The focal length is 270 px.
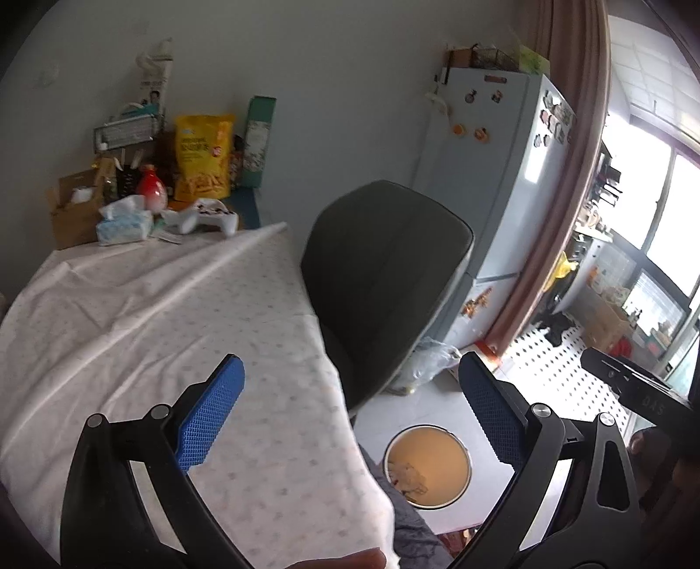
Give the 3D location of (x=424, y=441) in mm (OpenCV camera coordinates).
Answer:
(208, 451, 635)

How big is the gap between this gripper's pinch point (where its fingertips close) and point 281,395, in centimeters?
21.1

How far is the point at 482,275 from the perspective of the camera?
989mm

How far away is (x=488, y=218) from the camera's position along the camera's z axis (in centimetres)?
89.0

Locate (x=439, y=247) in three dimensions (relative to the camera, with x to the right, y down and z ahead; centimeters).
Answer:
(18.4, -6.8, 52.7)

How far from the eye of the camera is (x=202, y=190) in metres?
0.714

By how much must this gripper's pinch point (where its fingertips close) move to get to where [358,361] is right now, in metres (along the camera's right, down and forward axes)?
(0.024, 0.172, 0.532)

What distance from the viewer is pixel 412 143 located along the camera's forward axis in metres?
1.106

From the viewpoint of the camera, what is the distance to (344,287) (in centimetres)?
74.7

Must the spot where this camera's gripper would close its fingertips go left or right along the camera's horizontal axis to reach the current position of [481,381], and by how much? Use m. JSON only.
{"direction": "right", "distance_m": 0.050}

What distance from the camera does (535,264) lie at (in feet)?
3.606

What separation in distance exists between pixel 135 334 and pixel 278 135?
2.869 feet

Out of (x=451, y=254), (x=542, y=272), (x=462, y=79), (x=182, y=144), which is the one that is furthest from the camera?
(x=542, y=272)

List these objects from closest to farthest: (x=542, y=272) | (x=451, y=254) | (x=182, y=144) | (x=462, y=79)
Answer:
(x=451, y=254)
(x=182, y=144)
(x=462, y=79)
(x=542, y=272)

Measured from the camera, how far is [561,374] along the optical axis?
137.7 centimetres

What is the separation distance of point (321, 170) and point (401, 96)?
0.495m

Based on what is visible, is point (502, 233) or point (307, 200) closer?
point (502, 233)

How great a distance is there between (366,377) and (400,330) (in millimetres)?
160

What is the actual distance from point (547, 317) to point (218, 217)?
7.758 feet

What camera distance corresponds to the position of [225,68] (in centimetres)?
66.4

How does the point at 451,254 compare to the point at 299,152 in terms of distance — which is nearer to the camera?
the point at 451,254

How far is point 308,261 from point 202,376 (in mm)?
539

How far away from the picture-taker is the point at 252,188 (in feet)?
2.974

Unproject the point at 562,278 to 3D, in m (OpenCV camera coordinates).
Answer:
(1.412, -0.011, 1.378)

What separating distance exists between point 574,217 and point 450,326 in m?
0.793

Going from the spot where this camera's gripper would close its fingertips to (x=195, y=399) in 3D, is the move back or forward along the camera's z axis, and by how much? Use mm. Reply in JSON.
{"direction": "back", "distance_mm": 57}

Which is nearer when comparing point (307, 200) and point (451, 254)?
point (451, 254)
